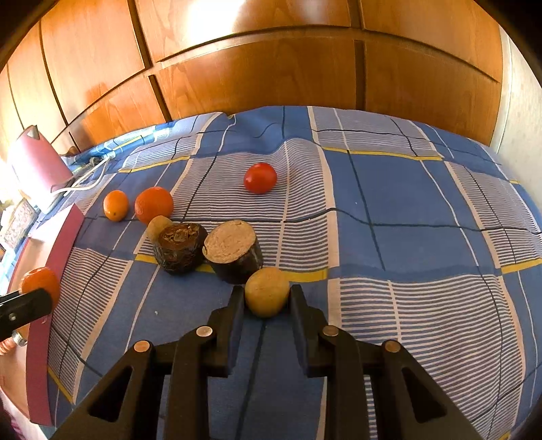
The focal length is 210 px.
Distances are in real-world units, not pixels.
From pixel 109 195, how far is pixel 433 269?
12.73 inches

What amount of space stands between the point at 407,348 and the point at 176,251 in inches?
6.20

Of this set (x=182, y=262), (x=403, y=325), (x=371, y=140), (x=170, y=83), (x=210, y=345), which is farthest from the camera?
(x=170, y=83)

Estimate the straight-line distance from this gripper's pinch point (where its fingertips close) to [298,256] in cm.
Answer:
3.2

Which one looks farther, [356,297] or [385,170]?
[385,170]

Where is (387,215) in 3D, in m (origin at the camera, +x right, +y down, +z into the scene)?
(0.098, -0.016, 0.149)

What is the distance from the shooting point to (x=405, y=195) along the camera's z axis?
159 mm

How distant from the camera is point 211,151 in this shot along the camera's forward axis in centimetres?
25.1

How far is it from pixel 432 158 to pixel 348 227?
0.182m

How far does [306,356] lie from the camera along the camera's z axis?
68 mm

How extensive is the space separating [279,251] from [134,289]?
12.0cm

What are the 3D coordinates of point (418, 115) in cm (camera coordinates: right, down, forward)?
(29.5, -23.3, 27.1)

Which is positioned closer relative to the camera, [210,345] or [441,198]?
[210,345]

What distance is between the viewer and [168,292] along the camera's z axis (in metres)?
0.136

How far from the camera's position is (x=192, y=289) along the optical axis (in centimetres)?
13.5

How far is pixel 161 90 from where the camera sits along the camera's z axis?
0.308 metres

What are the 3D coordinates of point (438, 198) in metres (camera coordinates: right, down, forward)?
(0.168, -0.037, 0.150)

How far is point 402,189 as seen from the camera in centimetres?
16.4

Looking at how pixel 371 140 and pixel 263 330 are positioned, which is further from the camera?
pixel 371 140

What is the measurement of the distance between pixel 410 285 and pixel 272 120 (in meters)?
0.266

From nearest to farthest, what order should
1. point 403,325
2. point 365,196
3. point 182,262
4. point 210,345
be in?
point 210,345, point 403,325, point 182,262, point 365,196

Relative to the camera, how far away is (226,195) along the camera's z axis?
193 mm

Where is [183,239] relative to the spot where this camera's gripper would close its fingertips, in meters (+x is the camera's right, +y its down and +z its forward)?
(-0.059, -0.034, 0.010)

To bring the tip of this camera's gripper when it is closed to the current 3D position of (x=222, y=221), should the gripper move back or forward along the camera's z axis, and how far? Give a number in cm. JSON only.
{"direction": "forward", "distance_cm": 4.5}

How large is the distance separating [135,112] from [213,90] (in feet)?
0.658

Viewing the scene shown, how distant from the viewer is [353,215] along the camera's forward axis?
0.146m

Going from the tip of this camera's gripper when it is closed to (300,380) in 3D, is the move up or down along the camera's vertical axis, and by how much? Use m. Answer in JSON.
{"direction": "down", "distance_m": 0.038}
